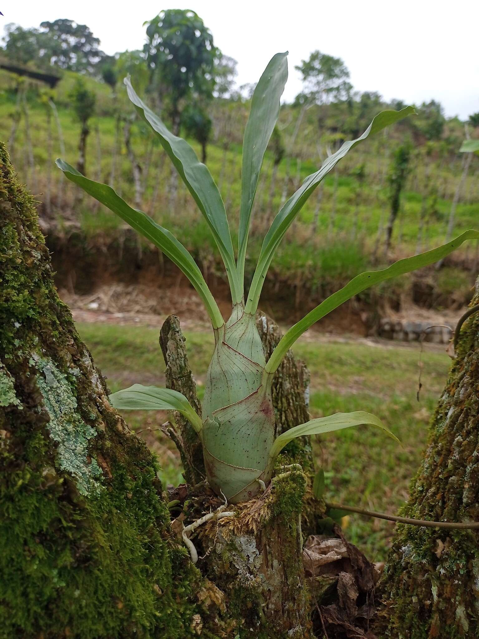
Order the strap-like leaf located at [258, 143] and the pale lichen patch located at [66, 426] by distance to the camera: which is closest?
The pale lichen patch
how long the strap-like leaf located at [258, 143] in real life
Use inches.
7.0 inches
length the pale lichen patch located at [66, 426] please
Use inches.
2.9 inches
